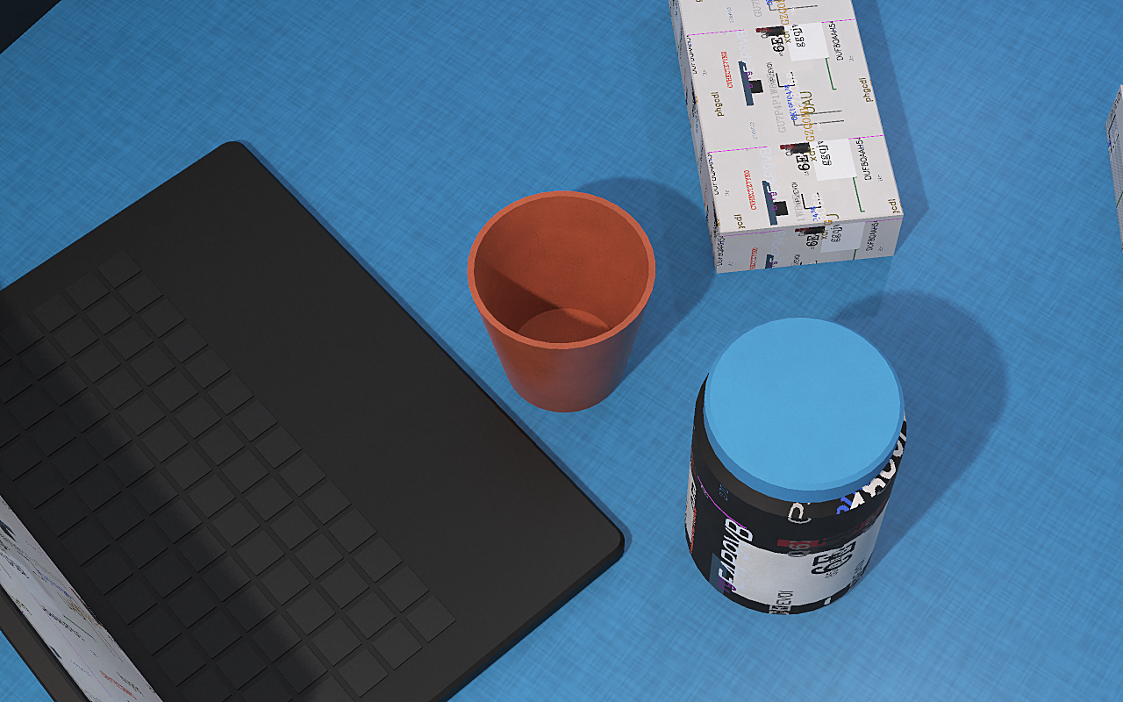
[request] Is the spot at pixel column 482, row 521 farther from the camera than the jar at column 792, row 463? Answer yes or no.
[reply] yes
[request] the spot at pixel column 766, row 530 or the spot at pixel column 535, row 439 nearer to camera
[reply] the spot at pixel column 766, row 530
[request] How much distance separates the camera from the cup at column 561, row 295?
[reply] around 87.9 cm
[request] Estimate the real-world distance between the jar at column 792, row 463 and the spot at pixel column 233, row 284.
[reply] around 32.2 cm
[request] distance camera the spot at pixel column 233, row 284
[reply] around 88.8 cm
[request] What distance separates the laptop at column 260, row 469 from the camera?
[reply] around 83.5 cm
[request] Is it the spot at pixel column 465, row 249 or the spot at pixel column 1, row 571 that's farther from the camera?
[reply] the spot at pixel column 465, row 249
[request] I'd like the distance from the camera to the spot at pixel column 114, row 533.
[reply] around 82.0 cm
